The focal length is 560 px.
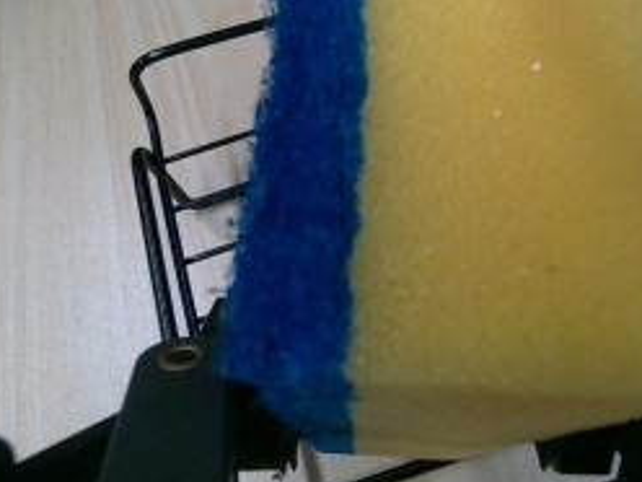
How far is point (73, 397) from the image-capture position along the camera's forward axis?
0.191m

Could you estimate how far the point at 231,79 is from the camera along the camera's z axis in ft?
0.753

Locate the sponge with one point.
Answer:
[524, 185]

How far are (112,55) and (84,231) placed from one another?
0.083m

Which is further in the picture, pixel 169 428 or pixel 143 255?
pixel 143 255

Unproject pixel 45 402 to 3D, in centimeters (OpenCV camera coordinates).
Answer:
(-9.1, 5.4, 19.2)

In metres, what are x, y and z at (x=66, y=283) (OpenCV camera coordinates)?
(-0.091, 0.015, 0.207)

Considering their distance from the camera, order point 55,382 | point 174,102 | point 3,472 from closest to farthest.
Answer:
point 3,472 → point 55,382 → point 174,102

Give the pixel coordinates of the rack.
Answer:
(174, 234)

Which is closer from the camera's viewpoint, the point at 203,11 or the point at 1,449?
the point at 1,449

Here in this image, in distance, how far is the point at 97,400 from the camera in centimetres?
18.9

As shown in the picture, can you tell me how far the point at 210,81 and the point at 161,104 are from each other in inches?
0.87

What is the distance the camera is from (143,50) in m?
0.243

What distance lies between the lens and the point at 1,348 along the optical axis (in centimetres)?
20.2

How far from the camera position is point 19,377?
19.7cm

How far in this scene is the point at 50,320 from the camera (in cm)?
20.3

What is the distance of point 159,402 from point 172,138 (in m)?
0.169

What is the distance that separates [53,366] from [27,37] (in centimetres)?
15.4

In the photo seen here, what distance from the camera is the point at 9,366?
199 mm
